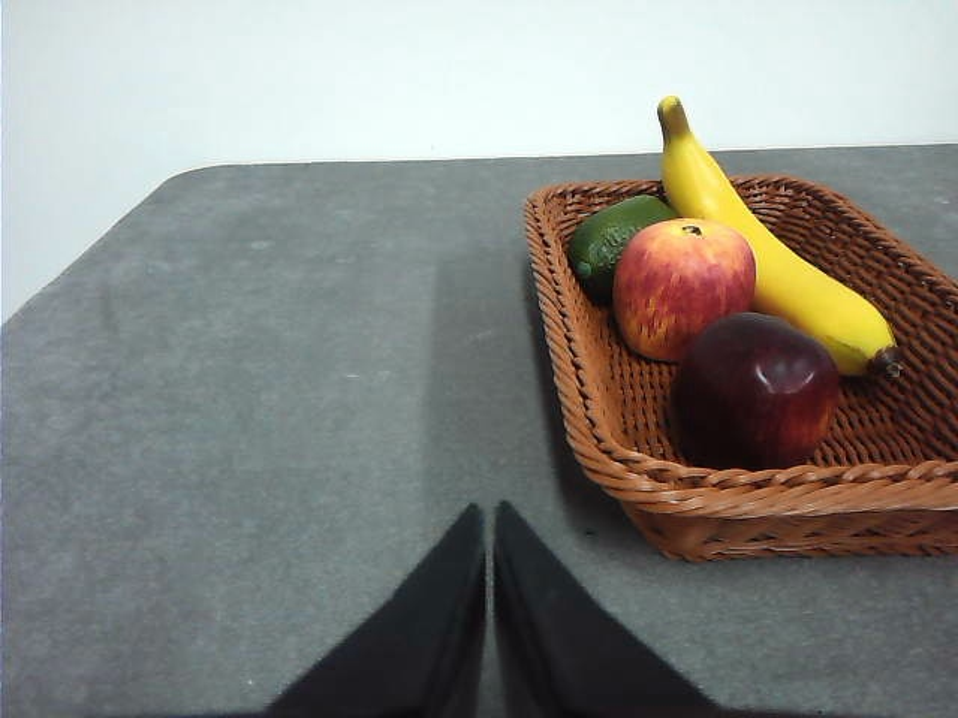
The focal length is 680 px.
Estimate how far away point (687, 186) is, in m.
0.408
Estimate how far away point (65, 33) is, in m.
0.618
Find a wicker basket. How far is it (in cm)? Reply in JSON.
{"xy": [599, 406], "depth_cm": 24.1}
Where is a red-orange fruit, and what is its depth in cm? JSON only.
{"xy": [684, 286], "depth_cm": 32.0}
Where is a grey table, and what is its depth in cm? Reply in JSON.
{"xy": [271, 389], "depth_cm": 36.1}
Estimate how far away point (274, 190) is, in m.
0.636
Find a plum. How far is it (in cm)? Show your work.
Pixel: (756, 389)
Endpoints: (671, 387), (837, 394)
Size in the image = sqrt((837 - 671)^2 + (394 - 387)^2) = 166 px
Physical size: about 6.5 cm
Depth = focal length * physical size / size in the image = 680 * 6.5 / 166 = 26.6 cm
